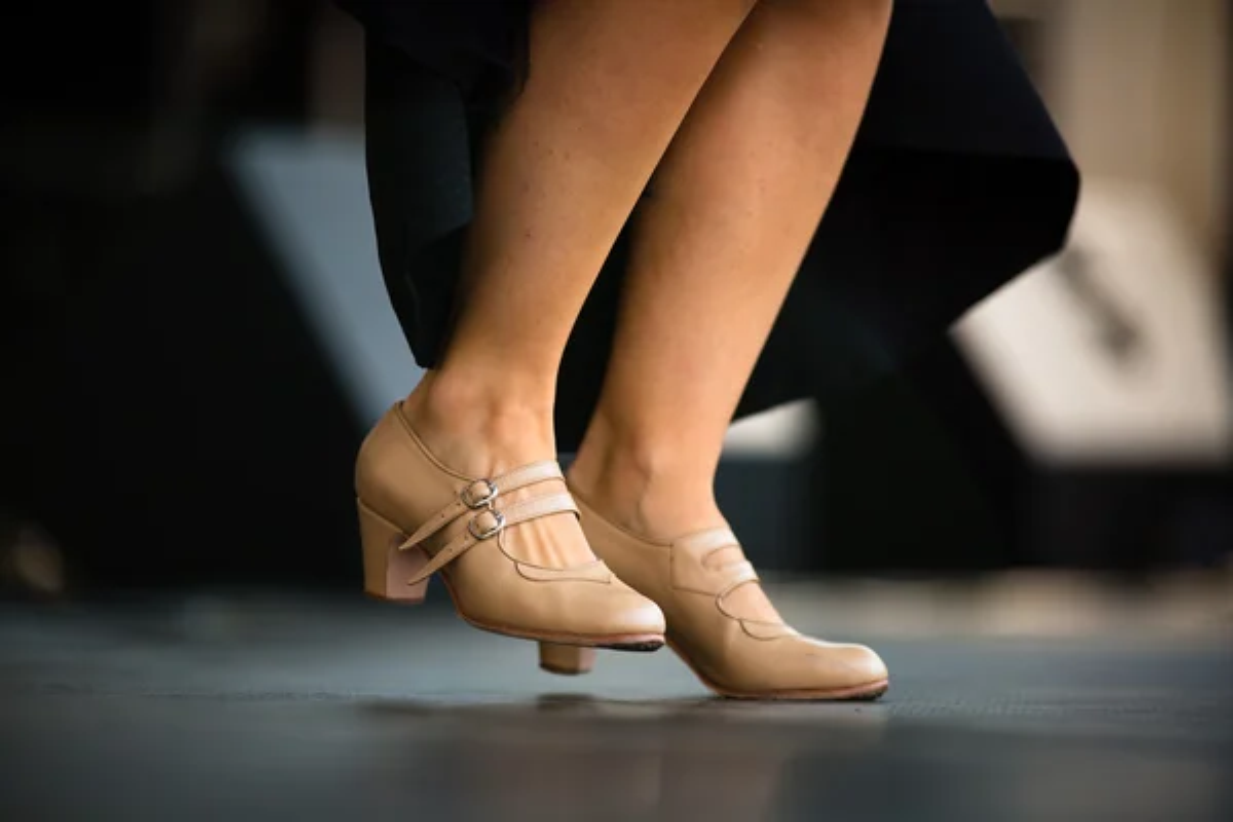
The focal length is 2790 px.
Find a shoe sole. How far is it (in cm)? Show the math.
Position in the image: (564, 638)
Opposite edges: (455, 611), (662, 646)
Span in the image = √((662 − 455)² + (646 − 611)²) = 210 px
Real span ≈ 12.1 cm
Distance = focal length × real span / span in the image = 2790 × 12.1 / 210 = 160.8 cm
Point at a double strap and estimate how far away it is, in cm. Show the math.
Position in the image: (490, 512)
Opposite edges: (399, 549), (562, 475)
Span in the image = √((562 − 399)² + (549 − 475)²) = 179 px
Real span ≈ 10.7 cm
Distance = focal length × real span / span in the image = 2790 × 10.7 / 179 = 166.8 cm
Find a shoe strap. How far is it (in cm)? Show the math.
Position in the image: (494, 527)
Opposite edges: (407, 582), (568, 494)
Span in the image = √((568 − 407)² + (582 − 494)²) = 183 px
Real span ≈ 11.0 cm
Distance = focal length × real span / span in the image = 2790 × 11.0 / 183 = 167.7 cm
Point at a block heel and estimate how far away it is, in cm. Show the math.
Position in the image: (389, 559)
Opposite edges: (360, 502), (409, 603)
Span in the image = √((409 − 360)² + (603 − 502)²) = 112 px
Real span ≈ 6.9 cm
Distance = focal length × real span / span in the image = 2790 × 6.9 / 112 = 171.9 cm
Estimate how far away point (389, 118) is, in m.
1.755
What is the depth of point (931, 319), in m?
2.037
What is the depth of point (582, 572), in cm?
164.9
